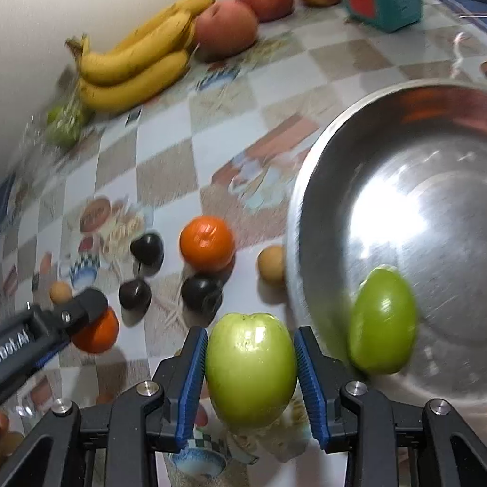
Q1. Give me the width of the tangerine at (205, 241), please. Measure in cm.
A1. Something like 3.6 cm.

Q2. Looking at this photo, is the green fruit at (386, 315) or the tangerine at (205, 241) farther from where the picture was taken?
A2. The tangerine is more distant.

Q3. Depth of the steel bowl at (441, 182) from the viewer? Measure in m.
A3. Approximately 0.157 m.

